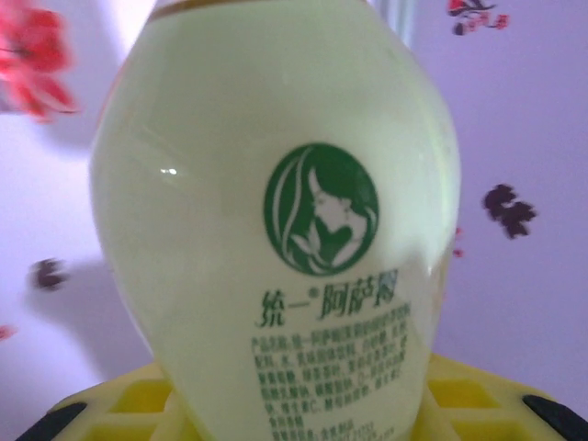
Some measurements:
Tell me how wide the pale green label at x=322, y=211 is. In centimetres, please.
Around 1.9 cm, I'd say.
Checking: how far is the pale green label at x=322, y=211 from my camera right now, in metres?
The pale green label at x=322, y=211 sits about 0.059 m away.
